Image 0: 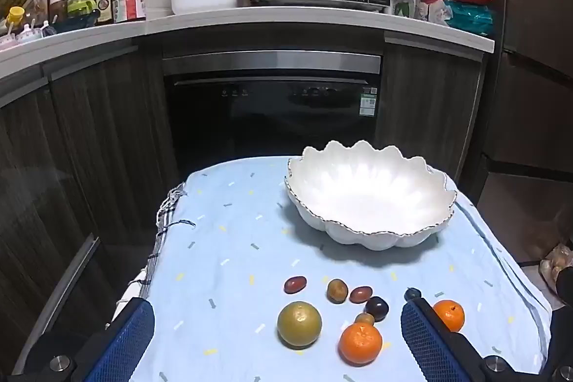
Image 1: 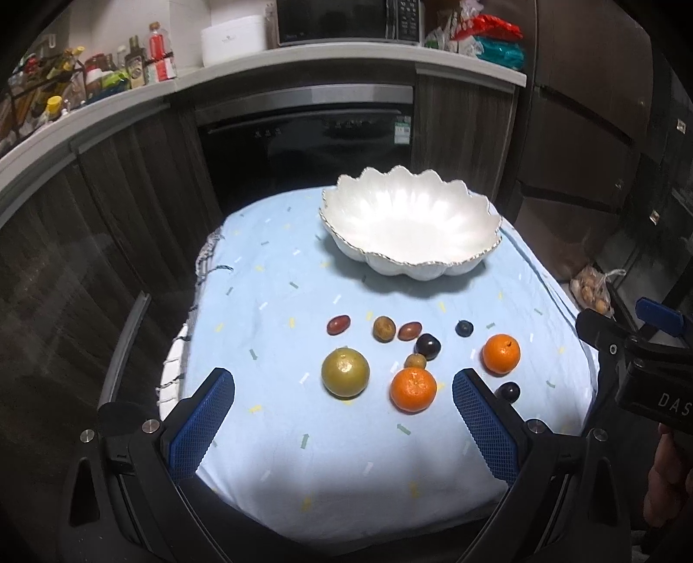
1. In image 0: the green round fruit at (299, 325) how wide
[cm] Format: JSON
{"result_cm": 4.7}
